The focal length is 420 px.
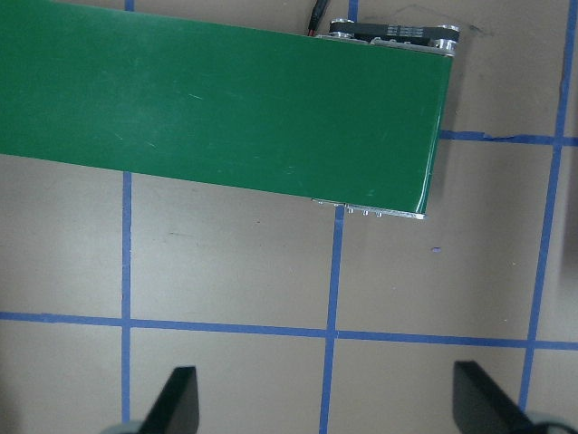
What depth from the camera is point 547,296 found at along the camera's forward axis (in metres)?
0.492

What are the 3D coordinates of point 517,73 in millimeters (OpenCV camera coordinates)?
(254, -159, 459)

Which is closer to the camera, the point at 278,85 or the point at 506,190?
the point at 278,85

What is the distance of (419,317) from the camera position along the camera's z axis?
498 mm

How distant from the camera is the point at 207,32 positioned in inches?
15.51

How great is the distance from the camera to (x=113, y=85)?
1.322ft

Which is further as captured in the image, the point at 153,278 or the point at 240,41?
the point at 153,278

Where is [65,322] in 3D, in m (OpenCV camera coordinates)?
(-0.269, 0.127, 0.508)

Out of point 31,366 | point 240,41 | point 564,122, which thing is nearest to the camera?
point 240,41

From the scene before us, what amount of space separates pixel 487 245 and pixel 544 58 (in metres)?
0.217

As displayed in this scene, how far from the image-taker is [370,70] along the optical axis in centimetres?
39.2

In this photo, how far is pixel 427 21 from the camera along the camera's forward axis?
0.453 meters

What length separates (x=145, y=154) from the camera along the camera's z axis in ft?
1.338

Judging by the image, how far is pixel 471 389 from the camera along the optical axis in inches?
5.09

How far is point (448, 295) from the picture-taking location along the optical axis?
49.4 centimetres

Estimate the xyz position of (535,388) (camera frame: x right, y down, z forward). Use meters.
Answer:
(0.302, 0.210, 0.507)

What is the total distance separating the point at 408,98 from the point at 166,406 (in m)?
0.354

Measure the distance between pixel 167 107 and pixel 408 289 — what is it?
334 millimetres

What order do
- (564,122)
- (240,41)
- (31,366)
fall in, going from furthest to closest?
(31,366) > (564,122) > (240,41)

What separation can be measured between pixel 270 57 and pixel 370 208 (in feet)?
0.570

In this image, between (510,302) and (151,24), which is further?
(510,302)

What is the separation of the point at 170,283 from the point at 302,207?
17.9cm

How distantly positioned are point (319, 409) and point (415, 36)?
43.5cm
